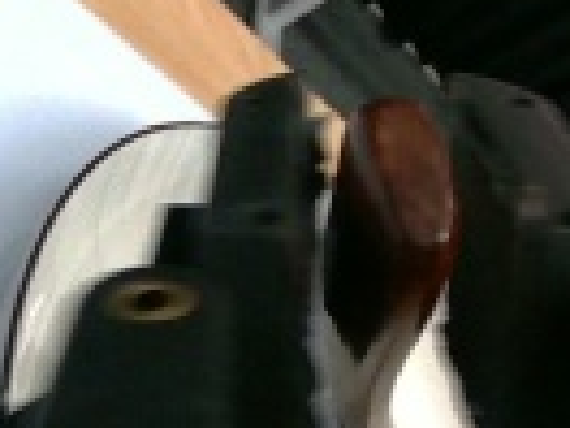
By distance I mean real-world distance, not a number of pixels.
how far apart point (477, 19) and point (442, 175)
2.448 meters
how far apart point (105, 157) and point (118, 304)
0.122 meters
how far apart point (464, 41) and point (442, 166)
2.476 meters
Determine whether point (477, 19) is located at a distance greater than 3 meters from the camera. True or false?
False
How far does the camera sit from point (442, 175)?
0.089 meters
